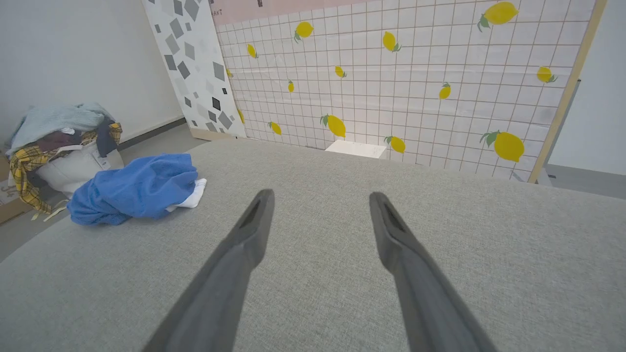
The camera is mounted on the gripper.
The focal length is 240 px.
Out of the garment at (136, 187) and point (490, 245), closest to the camera is point (490, 245).
Out of point (60, 179) and point (285, 157), closest to the camera is point (285, 157).
Out of point (294, 295) and point (201, 63), closest to the camera is point (294, 295).
